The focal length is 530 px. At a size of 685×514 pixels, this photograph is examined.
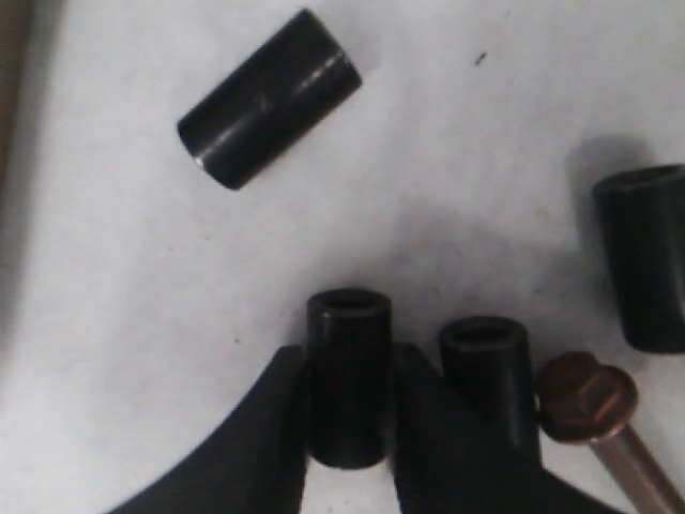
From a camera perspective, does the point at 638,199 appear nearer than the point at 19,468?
Yes

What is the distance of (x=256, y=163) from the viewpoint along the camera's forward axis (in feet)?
0.353

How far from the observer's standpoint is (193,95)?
0.388 feet

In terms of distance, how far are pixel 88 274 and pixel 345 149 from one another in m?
0.069

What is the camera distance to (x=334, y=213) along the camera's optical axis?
0.397ft

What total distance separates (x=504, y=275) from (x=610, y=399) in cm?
3.2

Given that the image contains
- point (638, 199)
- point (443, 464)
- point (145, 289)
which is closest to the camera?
point (443, 464)

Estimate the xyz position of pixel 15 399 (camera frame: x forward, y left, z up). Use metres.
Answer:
(0.136, 0.083, -0.042)

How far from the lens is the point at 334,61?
10.2cm

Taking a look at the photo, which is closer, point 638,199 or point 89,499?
point 638,199

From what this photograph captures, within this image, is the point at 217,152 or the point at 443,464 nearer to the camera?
the point at 443,464

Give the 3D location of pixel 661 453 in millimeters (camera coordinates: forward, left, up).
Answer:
(127, -76, -52)

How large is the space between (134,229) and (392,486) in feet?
0.293

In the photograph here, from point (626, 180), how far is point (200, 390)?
0.352 ft

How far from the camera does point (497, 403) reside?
10.6 centimetres

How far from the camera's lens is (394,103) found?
116 millimetres

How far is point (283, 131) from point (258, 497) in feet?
0.218

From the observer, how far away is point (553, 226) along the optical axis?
0.388ft

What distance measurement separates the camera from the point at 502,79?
0.113 metres

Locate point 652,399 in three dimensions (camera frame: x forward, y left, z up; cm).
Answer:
(12.5, -7.2, -3.9)

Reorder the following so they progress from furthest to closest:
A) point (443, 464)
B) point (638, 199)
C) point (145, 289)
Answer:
point (145, 289) → point (638, 199) → point (443, 464)

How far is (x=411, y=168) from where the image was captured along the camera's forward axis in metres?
0.118

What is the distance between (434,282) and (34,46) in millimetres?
104
